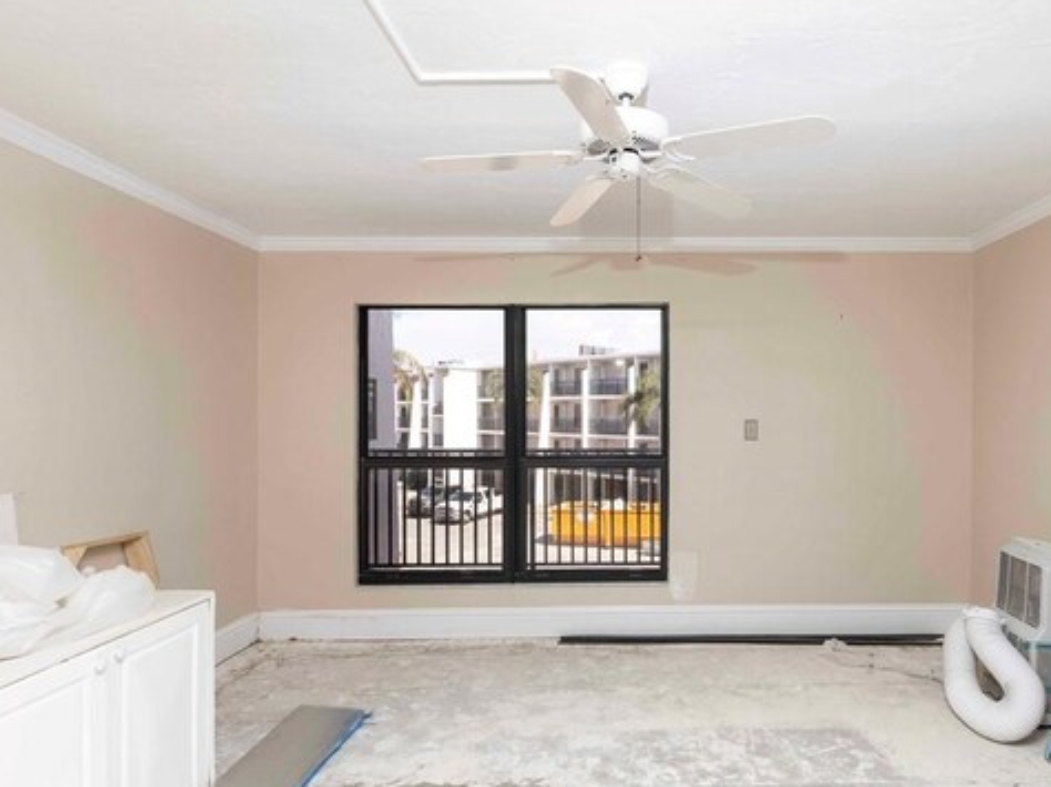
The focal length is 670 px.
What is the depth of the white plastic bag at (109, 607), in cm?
210.0
